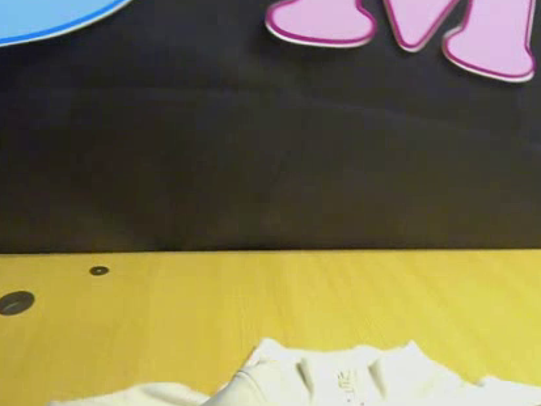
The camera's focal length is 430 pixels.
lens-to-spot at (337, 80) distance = 449 millimeters.
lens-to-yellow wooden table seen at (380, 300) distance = 487 millimeters.
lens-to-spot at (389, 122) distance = 486 millimeters.
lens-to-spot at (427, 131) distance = 496 millimeters.
